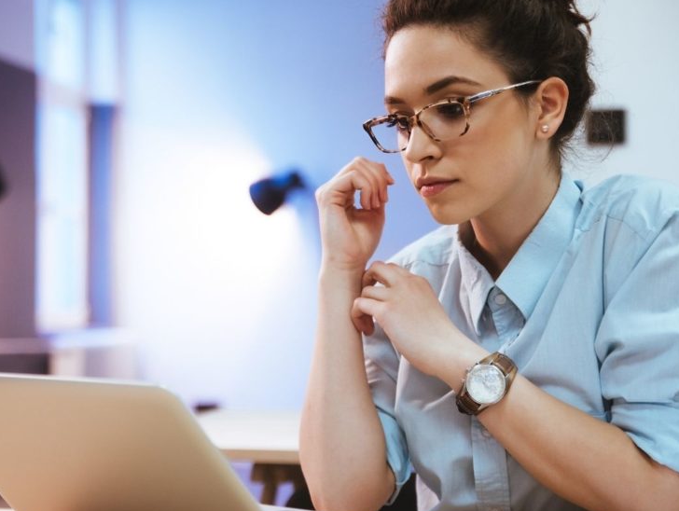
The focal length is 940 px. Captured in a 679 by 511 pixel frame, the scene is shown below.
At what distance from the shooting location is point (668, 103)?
285 centimetres

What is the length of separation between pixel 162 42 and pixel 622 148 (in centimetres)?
218

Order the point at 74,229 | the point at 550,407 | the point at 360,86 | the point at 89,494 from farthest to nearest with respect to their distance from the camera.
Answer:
the point at 74,229, the point at 360,86, the point at 550,407, the point at 89,494

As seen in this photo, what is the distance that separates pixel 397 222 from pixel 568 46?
2227mm

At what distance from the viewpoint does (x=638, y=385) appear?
1.07m

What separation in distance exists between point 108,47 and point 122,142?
0.48 m

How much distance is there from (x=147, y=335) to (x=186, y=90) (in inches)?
42.8

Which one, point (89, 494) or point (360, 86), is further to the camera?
point (360, 86)

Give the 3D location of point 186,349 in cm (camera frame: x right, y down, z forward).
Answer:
(-67, 41, 410)

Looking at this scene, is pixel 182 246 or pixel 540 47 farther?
pixel 182 246

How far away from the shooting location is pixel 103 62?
4.40 meters

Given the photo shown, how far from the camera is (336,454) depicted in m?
1.28

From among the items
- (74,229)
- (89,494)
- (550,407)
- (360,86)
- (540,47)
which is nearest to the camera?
(89,494)

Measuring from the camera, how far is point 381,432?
1302mm

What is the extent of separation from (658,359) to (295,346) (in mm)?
2844

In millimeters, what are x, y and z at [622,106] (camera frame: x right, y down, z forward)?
(864, -454, 2858)

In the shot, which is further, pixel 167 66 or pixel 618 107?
pixel 167 66

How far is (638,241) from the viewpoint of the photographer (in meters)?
1.17

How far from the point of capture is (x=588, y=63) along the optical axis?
1.39 m

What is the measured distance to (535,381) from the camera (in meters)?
1.18

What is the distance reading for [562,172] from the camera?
4.48ft

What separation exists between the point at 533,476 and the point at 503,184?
383mm

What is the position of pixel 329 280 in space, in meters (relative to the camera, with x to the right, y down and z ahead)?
(-0.01, 0.04, 1.36)
